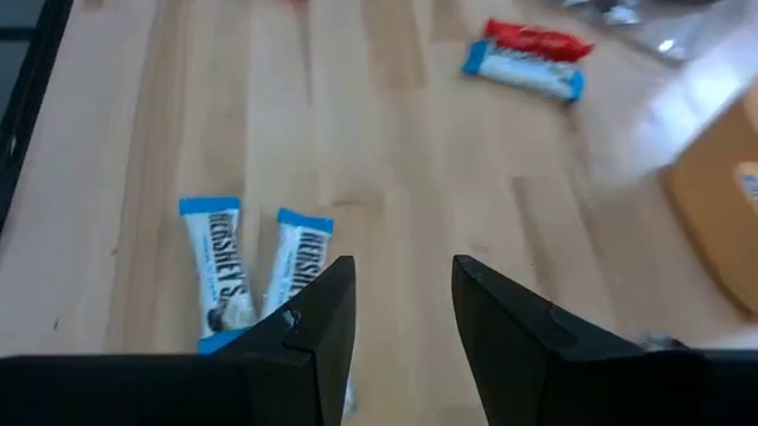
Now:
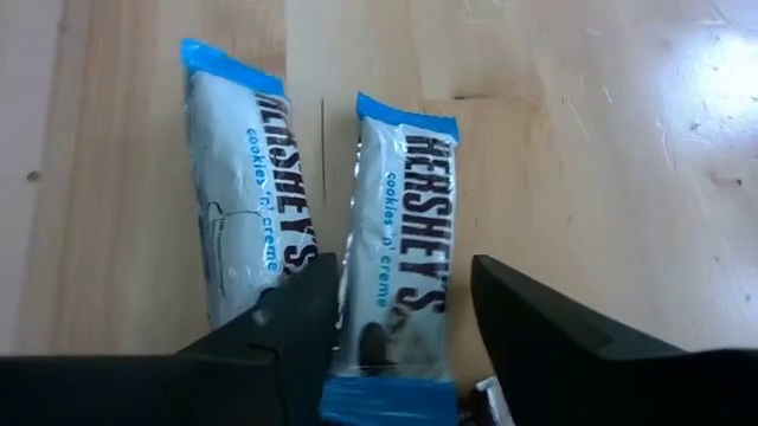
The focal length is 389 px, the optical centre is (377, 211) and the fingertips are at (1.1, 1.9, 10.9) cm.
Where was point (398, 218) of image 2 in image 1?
[291, 274]
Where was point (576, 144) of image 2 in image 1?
[399, 231]
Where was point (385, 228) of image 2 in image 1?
[284, 280]
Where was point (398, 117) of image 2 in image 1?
[299, 221]
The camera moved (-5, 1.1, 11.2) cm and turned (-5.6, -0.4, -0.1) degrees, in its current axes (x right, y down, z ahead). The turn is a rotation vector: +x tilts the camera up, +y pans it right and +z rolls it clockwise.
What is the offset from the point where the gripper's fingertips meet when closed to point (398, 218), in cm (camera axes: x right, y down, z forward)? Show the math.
In image 1: (291, 274)
Lens distortion: small
Without the rotation = (291, 274) rotated by (5.6, 0.4, 0.1) degrees = (295, 235)
Shift in x = 295 - 398 = -103 px
Pixels from centre = 295 - 377 = -82 px
Depth = (focal length * move right - pixels from centre * move ahead) / shift = (389 * (-5) - (-82) * 11.2) / (-103) = (-1945 - (-918.4)) / (-103) = -1026.6 / (-103) = 10.0 cm
Right of the camera = (x - centre x) * depth / focal length = (398 - 377) * 10.0 / 389 = 0.5 cm
Down from the camera = (y - centre y) * depth / focal length = (218 - 211) * 10.0 / 389 = 0.2 cm
Offset = (right, down, depth) - fingertips = (0.5, 0.2, 10.0) - (1.1, 1.9, 10.9) = (-0.6, -1.7, -0.9) cm
Between the fingers? no
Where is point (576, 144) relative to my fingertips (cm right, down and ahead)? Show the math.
In image 1: (399, 231)
Lens distortion: small
Without the rotation = (399, 231) rotated by (5.6, 0.4, 0.1) degrees = (402, 193)
Shift in x = 402 - 576 = -174 px
Pixels from centre = 402 - 377 = 25 px
Depth = (focal length * move right - pixels from centre * move ahead) / shift = (389 * (-5) - 25 * 11.2) / (-174) = (-1945 - 280) / (-174) = -2225 / (-174) = 12.8 cm
Right of the camera = (x - centre x) * depth / focal length = (576 - 377) * 12.8 / 389 = 6.5 cm
Down from the camera = (y - centre y) * depth / focal length = (144 - 211) * 12.8 / 389 = -2.2 cm
Offset = (right, down, depth) - fingertips = (6.5, -2.2, 12.8) - (1.1, 1.9, 10.9) = (5.4, -4.1, 1.9) cm
Between the fingers? no
